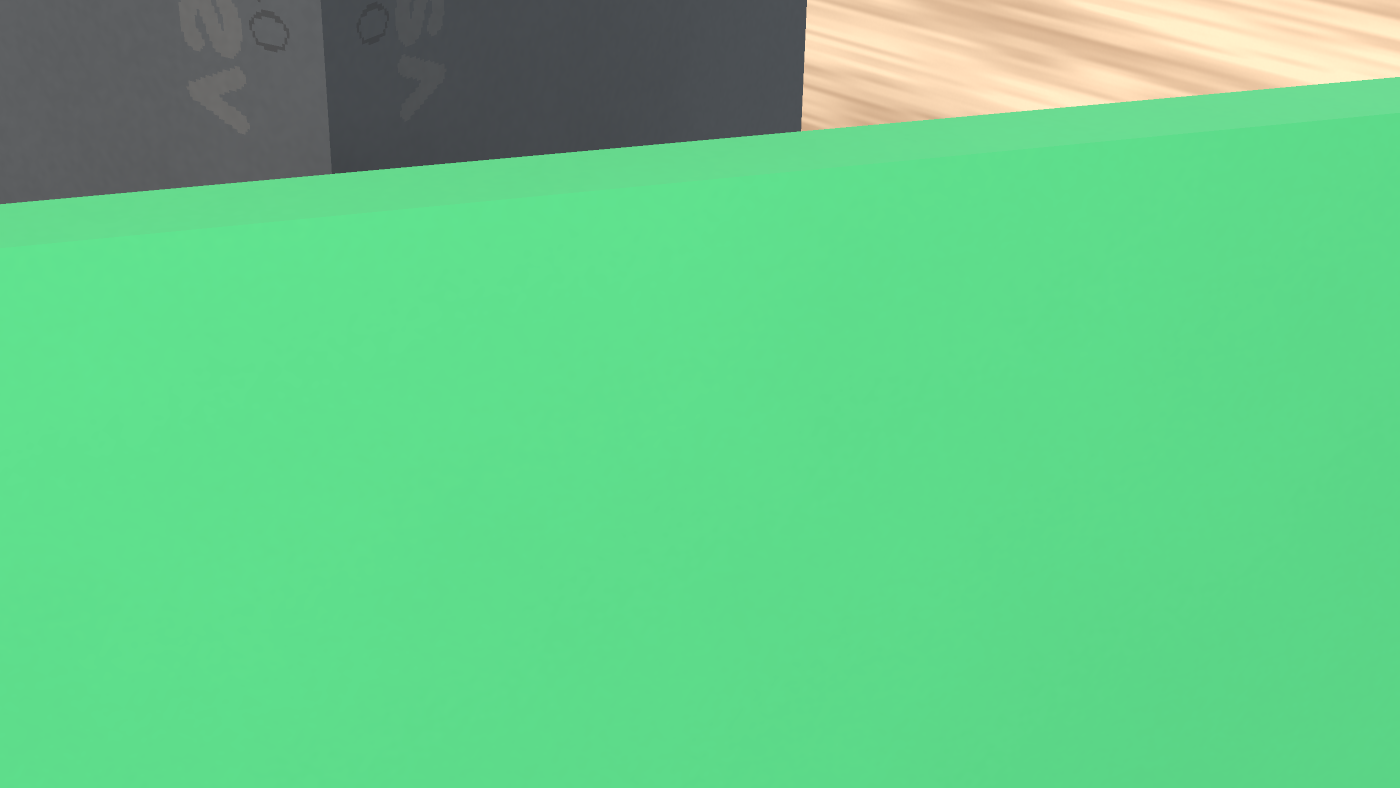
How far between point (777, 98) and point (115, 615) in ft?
0.286

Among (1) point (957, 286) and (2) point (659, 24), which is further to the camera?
(2) point (659, 24)

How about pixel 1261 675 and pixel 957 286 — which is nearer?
pixel 957 286

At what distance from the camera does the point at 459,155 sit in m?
0.150

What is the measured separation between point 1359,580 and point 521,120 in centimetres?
7.6

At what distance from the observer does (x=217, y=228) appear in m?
0.122

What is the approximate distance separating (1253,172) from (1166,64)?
1.653 ft

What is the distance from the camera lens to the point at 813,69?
2.382 ft

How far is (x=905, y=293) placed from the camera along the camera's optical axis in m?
0.139

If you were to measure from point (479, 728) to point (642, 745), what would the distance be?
0.041 ft

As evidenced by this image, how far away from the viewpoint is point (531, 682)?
14.3cm

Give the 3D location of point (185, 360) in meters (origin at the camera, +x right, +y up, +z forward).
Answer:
(-0.031, 0.002, 0.125)

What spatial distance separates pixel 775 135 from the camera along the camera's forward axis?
5.44 inches

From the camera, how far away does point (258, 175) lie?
0.462 feet

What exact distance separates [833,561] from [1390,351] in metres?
0.046

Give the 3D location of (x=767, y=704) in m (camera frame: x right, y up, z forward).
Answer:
(0.005, -0.023, 0.151)

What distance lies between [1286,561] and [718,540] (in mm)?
48

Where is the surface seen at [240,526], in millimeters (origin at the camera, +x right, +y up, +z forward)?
(-29, -8, 131)

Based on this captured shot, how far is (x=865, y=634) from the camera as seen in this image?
15.1 cm

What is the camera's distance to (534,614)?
0.463 feet
